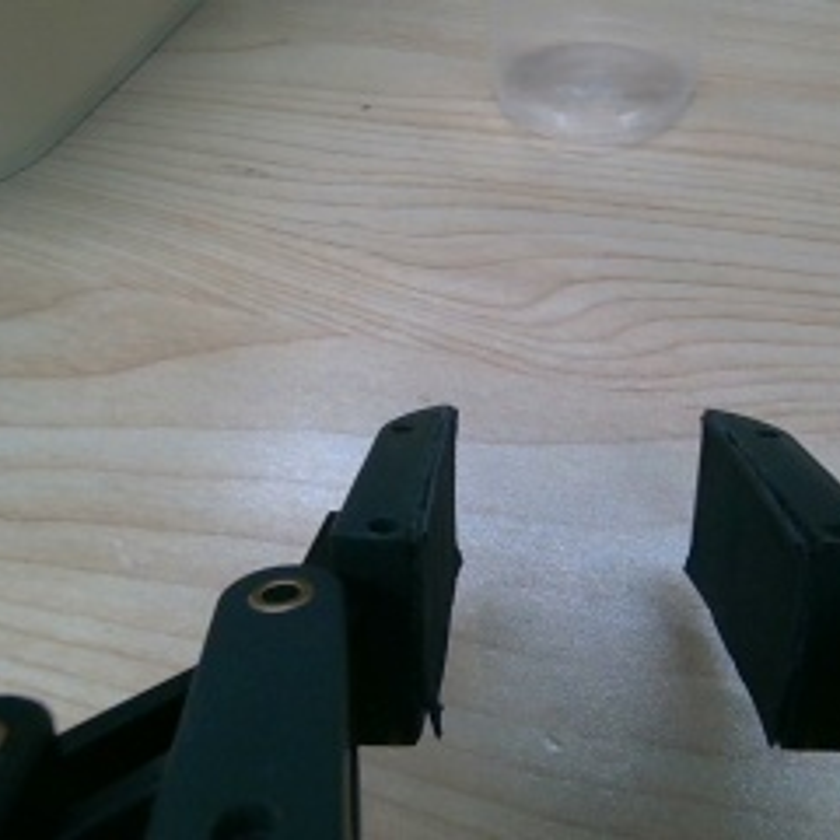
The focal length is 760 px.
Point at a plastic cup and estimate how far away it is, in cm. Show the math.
Pixel: (593, 57)
Endpoints: (495, 71), (694, 71)
Span in pixels = 694 − 495 = 199 px
Physical span ≈ 5.1 cm
Depth = focal length × physical span ÷ span in pixels = 760 × 5.1 ÷ 199 = 19.5 cm
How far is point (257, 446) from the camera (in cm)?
13.7
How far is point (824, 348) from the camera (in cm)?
14.4
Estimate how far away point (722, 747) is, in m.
0.106
